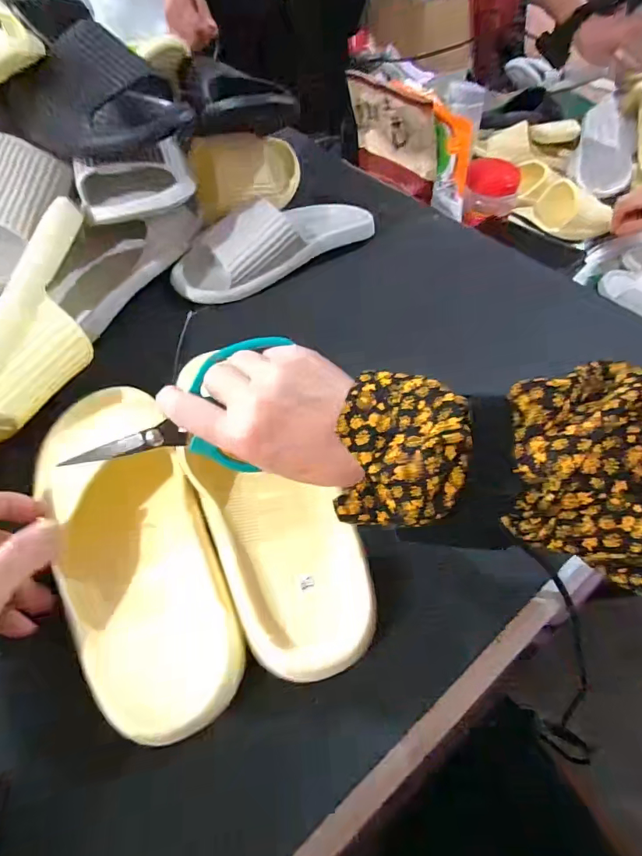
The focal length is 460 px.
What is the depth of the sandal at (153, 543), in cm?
31.6
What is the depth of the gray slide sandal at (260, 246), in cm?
54.7
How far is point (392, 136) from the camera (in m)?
0.700
